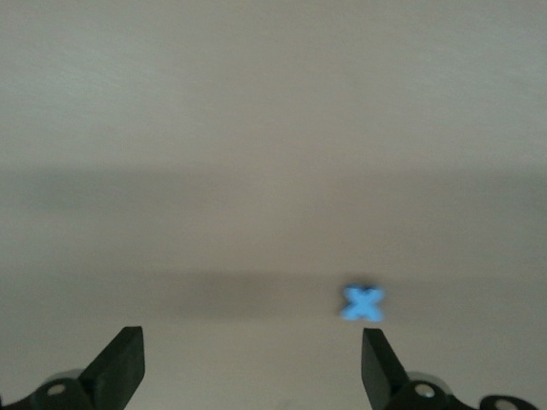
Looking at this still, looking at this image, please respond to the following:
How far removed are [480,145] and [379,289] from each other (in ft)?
0.37

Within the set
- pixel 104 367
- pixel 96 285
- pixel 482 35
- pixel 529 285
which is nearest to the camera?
pixel 104 367

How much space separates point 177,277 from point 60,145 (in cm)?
12.2

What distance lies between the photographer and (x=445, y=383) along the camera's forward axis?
26.3 centimetres

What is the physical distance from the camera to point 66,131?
0.25m

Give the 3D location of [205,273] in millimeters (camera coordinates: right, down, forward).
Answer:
(-48, 49, 263)

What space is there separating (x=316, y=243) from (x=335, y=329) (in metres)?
0.07

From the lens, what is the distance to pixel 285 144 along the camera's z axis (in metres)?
0.24

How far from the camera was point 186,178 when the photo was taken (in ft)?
0.82

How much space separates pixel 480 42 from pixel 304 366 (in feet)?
0.80

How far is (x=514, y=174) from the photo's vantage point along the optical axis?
0.23 meters

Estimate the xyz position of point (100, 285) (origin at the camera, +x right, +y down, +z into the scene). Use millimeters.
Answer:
(-128, 60, 272)

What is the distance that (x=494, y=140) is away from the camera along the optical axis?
229mm

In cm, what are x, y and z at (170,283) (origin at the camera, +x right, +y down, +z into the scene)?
(-7.4, 5.7, 26.7)

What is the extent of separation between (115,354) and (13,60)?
0.733 feet

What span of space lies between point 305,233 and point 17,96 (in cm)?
21.6

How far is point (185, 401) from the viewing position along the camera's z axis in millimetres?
285

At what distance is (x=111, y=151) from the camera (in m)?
0.25

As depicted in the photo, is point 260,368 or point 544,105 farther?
point 260,368

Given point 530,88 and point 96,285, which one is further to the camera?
point 96,285

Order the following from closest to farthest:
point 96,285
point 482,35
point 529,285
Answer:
point 482,35 < point 529,285 < point 96,285

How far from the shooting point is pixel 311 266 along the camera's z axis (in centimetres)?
25.5
